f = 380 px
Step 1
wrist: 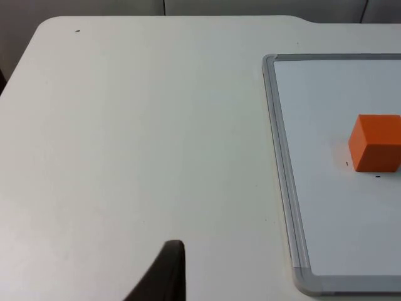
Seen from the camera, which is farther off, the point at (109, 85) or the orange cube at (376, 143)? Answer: point at (109, 85)
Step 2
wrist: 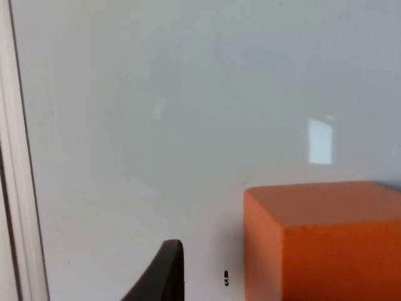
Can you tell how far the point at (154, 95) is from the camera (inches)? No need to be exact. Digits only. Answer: 6
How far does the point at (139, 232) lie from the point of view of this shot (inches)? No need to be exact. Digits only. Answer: 6
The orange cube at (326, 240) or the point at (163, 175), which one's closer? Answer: orange cube at (326, 240)
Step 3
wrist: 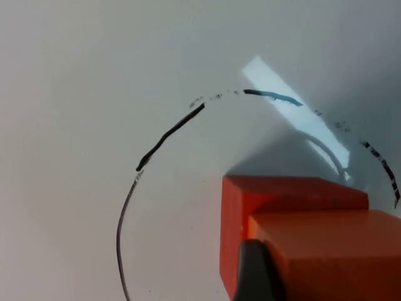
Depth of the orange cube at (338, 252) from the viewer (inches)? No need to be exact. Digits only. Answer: 4
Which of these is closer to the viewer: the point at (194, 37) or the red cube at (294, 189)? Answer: red cube at (294, 189)
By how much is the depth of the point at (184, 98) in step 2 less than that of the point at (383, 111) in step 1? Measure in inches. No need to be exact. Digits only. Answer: 16
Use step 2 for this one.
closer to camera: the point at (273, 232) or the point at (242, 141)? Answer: point at (273, 232)
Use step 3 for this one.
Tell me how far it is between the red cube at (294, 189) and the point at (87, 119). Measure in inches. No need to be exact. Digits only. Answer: 4
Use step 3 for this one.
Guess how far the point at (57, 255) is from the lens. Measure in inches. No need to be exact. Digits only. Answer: 8
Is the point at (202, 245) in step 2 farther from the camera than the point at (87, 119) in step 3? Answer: no
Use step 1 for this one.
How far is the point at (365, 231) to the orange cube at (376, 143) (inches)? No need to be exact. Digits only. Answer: 4
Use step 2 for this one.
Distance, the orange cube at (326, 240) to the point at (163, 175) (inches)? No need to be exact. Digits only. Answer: 3
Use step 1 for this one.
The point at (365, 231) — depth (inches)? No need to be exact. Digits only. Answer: 17
